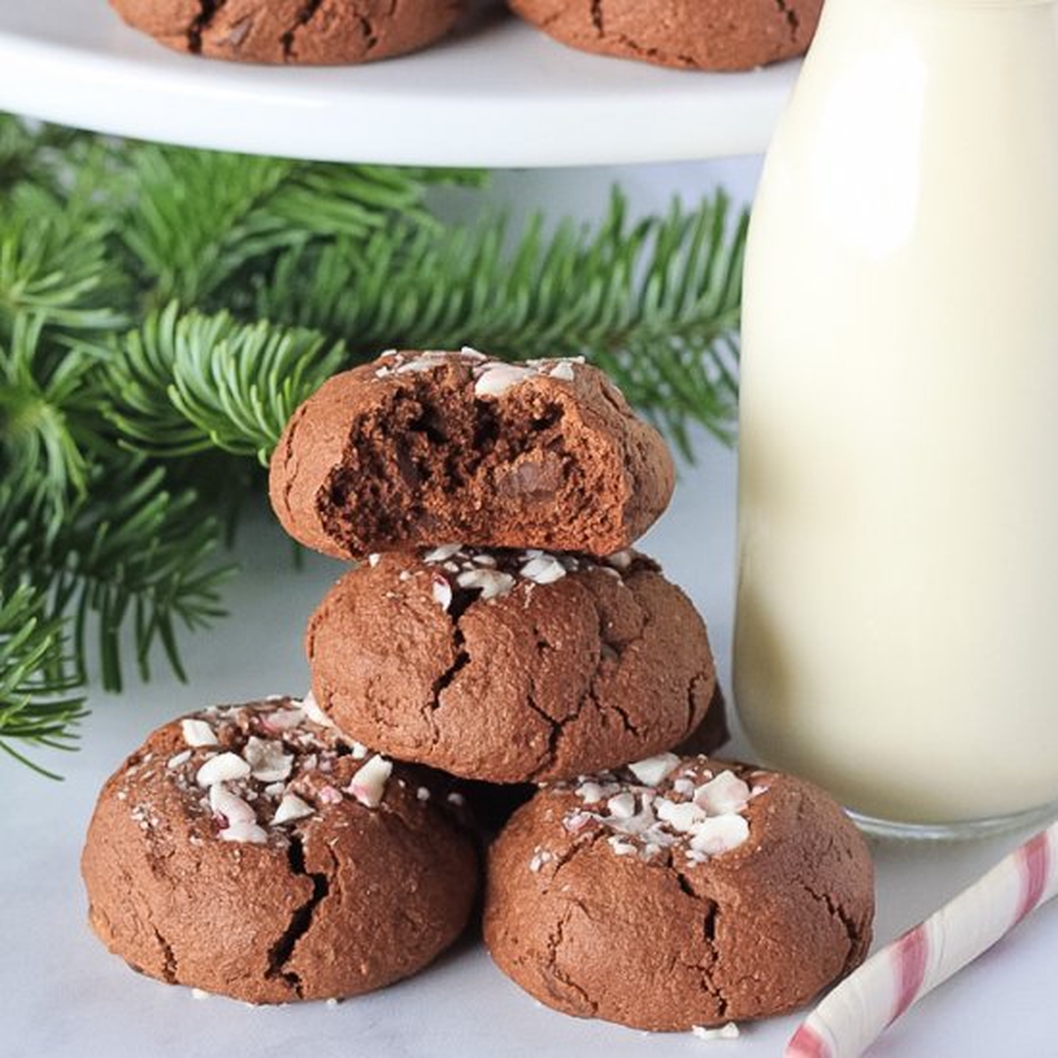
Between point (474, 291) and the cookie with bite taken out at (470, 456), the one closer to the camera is the cookie with bite taken out at (470, 456).
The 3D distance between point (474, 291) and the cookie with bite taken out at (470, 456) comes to 13.0 centimetres.
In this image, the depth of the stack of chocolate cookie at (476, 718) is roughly 40.9 centimetres.
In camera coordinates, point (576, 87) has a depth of 45.2 centimetres.
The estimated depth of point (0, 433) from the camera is 51.3 centimetres.
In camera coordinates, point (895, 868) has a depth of 45.2 centimetres.
